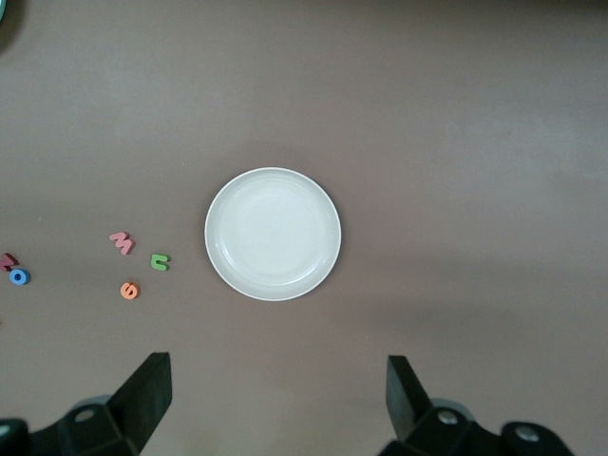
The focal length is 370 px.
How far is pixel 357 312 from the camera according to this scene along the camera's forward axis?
583 millimetres

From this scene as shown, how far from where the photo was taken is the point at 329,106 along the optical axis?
0.53 meters

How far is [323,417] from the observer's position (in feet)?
2.02

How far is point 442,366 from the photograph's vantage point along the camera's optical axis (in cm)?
59.8

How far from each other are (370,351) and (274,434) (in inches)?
8.79

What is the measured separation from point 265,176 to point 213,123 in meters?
0.11

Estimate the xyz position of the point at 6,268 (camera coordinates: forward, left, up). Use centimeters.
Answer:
(57.0, 47.0, -6.1)

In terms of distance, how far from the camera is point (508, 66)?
0.52 meters

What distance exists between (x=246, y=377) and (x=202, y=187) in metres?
0.32

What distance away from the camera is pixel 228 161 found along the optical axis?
543 millimetres

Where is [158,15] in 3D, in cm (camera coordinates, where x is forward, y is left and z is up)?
(50.9, 20.7, 29.9)

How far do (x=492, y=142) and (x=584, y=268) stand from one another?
0.25 metres

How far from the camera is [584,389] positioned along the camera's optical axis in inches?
23.69

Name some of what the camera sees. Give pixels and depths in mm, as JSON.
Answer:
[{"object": "beige plate", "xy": [273, 235], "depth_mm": 557}]

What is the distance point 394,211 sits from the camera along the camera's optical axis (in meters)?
0.55

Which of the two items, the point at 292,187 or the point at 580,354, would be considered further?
the point at 580,354

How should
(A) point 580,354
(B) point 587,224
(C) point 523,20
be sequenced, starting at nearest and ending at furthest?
(C) point 523,20
(B) point 587,224
(A) point 580,354

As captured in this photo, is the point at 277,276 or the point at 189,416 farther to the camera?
the point at 189,416
